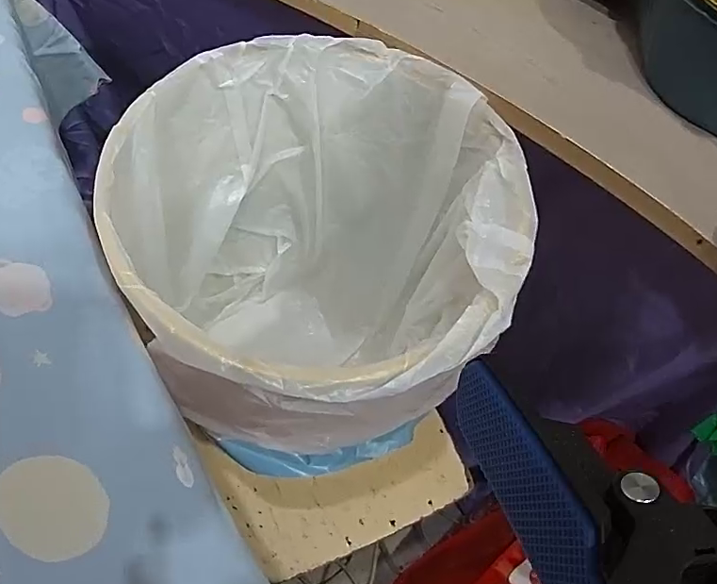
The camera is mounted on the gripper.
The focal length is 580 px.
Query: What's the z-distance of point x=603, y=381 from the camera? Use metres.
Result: approx. 0.598m
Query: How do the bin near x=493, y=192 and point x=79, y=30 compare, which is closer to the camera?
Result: the bin near x=493, y=192
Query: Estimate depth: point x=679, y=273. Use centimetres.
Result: approx. 46.0cm
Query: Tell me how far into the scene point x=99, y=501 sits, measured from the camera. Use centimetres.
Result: approx. 23.3cm
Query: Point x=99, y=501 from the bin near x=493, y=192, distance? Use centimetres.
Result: approx. 26.0cm
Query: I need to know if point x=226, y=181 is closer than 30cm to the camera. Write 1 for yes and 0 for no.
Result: 0
